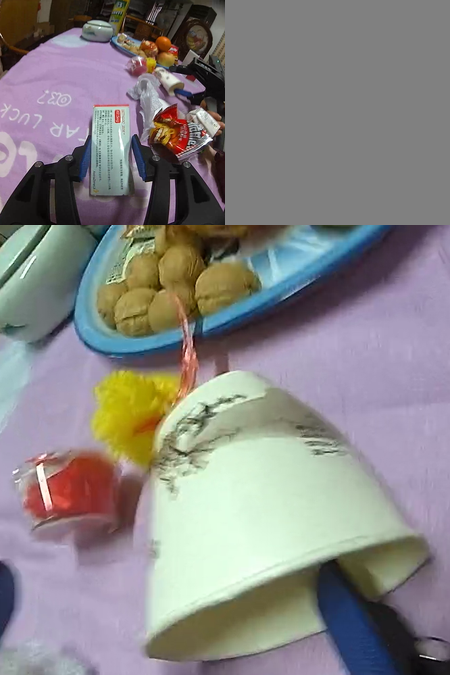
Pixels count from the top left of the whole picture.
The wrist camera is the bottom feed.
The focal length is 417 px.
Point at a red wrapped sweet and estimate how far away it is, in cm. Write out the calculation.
Pixel: (70, 492)
Endpoints: (17, 489), (121, 488)
Apparent size = √((121 - 17)² + (489 - 488)²) = 104 px
True size ≈ 4.9 cm
Distance = focal length × true size / apparent size = 417 × 4.9 / 104 = 19.6 cm
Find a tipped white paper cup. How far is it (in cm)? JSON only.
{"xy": [260, 526], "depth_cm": 9.6}
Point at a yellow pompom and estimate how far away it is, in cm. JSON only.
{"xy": [129, 418], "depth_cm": 16.9}
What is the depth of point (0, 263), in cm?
35.2
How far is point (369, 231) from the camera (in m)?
0.140
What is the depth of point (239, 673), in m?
0.127
